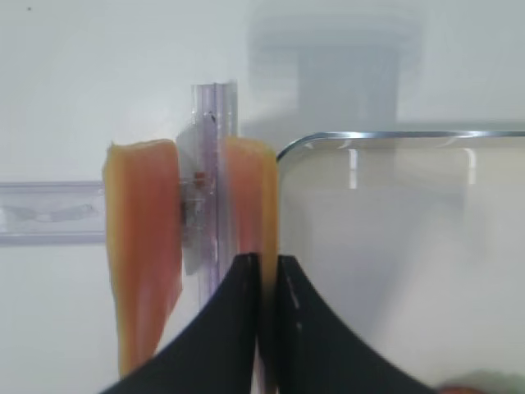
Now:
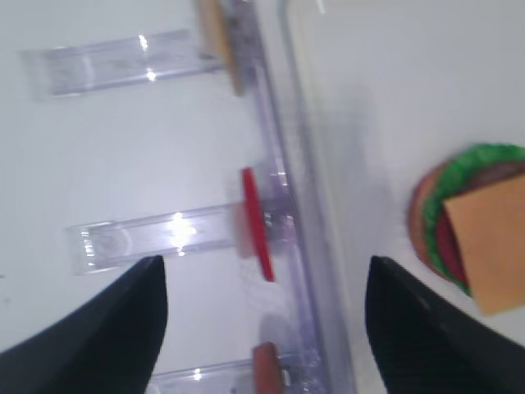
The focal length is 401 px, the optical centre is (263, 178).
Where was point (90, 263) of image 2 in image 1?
out of view
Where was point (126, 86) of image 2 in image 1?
[21, 241]
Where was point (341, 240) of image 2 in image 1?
out of view
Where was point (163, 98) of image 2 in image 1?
[72, 263]
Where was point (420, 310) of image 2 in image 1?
on the gripper
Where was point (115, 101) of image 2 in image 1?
[3, 259]
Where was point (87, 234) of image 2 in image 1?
out of view
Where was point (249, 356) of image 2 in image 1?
out of view
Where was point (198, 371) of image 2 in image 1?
out of view
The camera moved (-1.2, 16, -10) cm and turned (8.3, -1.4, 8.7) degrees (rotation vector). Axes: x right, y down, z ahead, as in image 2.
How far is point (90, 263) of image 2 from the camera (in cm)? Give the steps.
In image 1: out of view, so can't triangulate
Depth ≈ 32.4 cm
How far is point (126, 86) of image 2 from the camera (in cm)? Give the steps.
In image 1: (21, 241)
Lens distortion: small
Without the rotation = (21, 241) rotated by (-8.3, 1.4, -8.7) degrees = (42, 338)
Disparity in y = 338 - 86 = 252 px
Pixels from centre = 338 - 178 = 160 px
Depth = (focal length · move down - pixels from centre · move ahead) / disparity = (401 · 16 - 160 · (-10)) / 252 = (6416 - (-1600)) / 252 = 8016 / 252 = 31.8 cm
